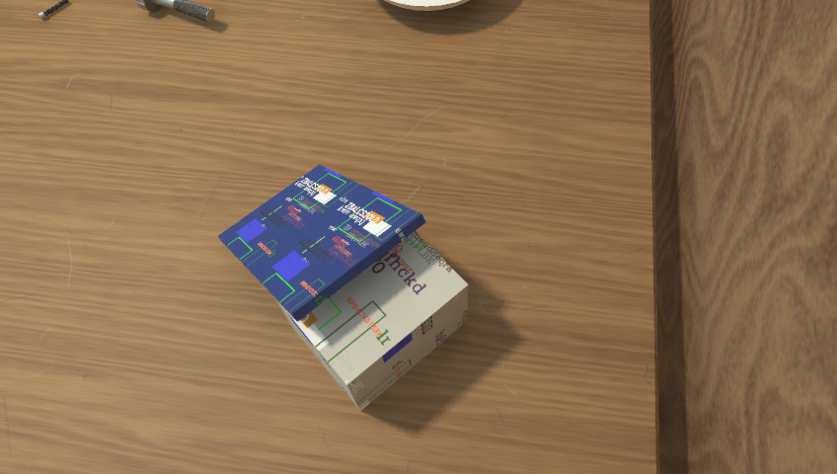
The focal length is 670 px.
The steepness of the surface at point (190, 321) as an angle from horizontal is 0 degrees.
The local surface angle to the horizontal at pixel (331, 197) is 35 degrees.
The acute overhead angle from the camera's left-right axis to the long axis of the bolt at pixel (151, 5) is 26 degrees.
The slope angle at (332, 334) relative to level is 0 degrees.
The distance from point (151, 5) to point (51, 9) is 6cm.
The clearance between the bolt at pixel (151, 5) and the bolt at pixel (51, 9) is 5cm.
